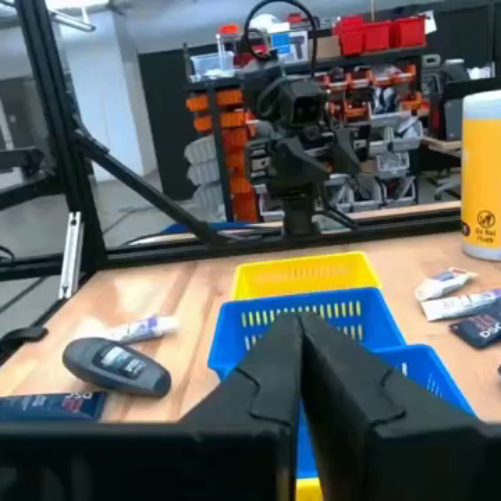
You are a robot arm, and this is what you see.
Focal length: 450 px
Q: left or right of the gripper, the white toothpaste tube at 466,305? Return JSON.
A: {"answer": "right"}
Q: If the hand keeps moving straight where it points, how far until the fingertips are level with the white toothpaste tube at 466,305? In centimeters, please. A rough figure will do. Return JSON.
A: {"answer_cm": 32}
